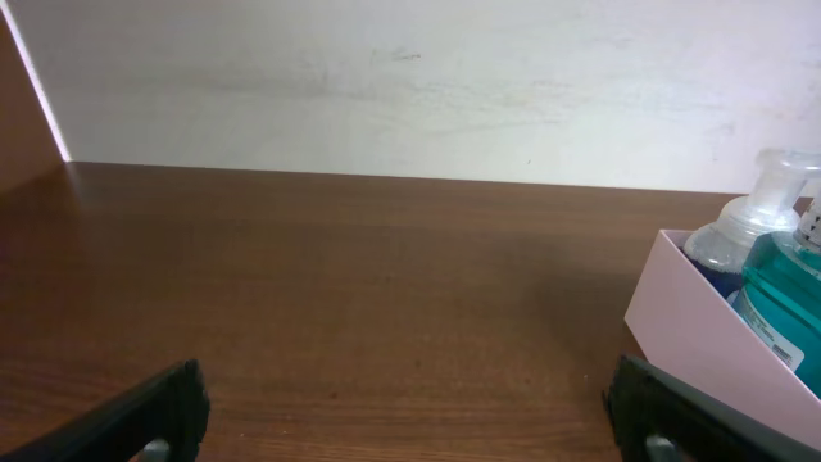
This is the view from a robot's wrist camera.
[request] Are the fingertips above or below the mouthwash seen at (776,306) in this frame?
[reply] Below.
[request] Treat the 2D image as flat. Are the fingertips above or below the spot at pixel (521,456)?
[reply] Above.
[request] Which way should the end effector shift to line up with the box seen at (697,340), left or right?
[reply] Right.
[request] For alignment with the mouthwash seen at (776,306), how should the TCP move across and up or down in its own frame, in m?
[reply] 0.191m to the right, then 0.058m down.
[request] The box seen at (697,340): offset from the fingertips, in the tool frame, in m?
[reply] 0.188m to the right, then 0.112m down, then 0.142m forward.
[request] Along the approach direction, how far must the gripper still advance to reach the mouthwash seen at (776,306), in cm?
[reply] 10.6cm.
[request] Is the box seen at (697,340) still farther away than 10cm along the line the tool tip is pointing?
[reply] Yes.
